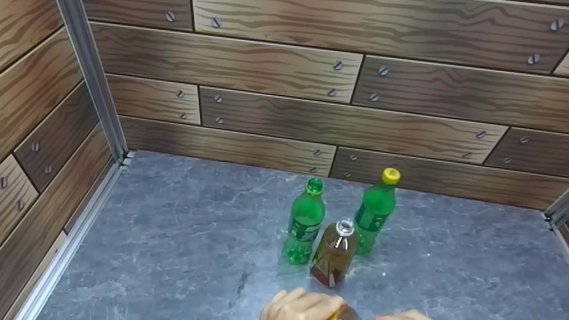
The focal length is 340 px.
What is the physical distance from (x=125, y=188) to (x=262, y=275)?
0.42 m

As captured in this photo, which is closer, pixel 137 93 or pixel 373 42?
pixel 373 42

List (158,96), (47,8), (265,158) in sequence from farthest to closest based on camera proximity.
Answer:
(265,158) > (158,96) > (47,8)

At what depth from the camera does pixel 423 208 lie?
893 mm

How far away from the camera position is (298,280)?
0.71 m

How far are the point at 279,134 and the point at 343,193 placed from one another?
0.23m

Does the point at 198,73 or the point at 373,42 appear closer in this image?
the point at 373,42

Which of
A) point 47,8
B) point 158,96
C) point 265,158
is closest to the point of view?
point 47,8

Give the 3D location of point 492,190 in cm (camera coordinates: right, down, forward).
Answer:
(54.4, 8.0, 92.8)

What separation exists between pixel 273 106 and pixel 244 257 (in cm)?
35.1

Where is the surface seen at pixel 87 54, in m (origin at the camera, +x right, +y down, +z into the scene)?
(-0.434, -0.234, 0.713)

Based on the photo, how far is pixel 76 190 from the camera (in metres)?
0.79

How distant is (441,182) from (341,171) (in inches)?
10.44

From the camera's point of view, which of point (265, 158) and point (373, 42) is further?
point (265, 158)

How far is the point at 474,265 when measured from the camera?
0.79 m

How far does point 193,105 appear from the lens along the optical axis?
32.18 inches

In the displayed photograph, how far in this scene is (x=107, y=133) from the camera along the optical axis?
866 millimetres

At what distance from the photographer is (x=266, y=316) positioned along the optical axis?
0.45 meters

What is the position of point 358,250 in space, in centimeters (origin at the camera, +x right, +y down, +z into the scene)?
(16.7, 20.4, 77.7)

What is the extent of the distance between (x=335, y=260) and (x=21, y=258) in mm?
626

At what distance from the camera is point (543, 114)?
0.75 meters

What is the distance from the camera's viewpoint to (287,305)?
43.6cm

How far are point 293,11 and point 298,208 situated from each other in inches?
14.74
